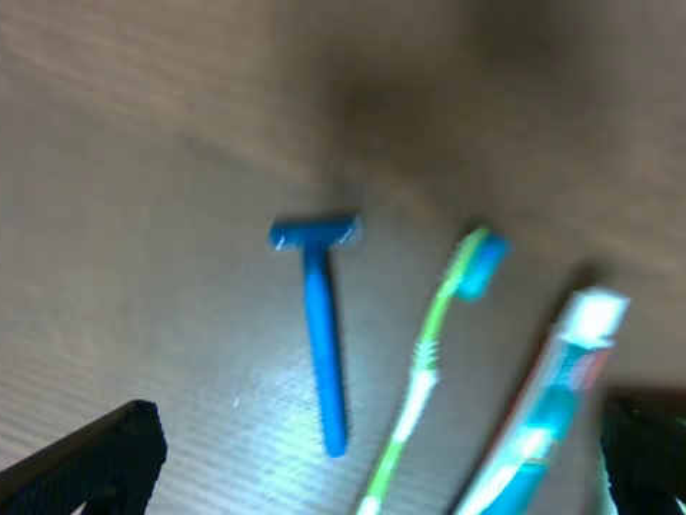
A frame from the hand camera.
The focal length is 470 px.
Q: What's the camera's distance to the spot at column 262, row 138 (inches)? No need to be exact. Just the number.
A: 9
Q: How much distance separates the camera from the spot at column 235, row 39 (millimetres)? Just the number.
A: 220
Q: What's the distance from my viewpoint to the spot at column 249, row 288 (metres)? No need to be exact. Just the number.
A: 0.23
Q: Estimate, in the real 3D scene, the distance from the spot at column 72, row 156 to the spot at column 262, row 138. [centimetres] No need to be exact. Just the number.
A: 9
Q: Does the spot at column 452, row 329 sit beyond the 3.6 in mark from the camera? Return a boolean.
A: True
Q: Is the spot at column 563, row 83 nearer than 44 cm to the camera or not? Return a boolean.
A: True
